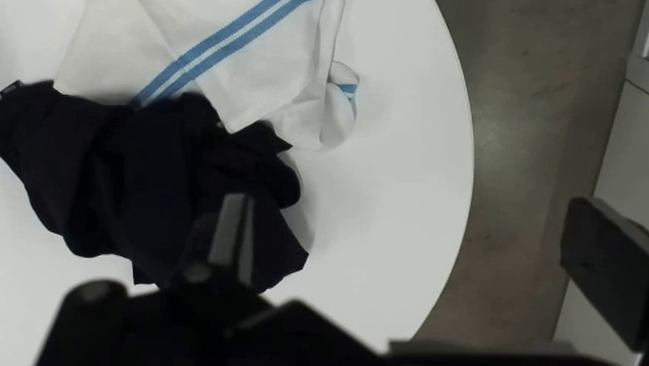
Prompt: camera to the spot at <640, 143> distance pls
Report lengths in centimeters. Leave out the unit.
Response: 120.1

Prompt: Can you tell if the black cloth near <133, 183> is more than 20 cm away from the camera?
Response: yes

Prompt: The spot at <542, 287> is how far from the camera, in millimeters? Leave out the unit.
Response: 1541

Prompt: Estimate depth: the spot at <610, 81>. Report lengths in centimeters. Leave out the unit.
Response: 125.1

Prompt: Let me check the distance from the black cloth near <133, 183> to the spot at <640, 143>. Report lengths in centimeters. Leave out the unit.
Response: 106.9

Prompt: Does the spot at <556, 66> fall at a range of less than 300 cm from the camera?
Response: yes

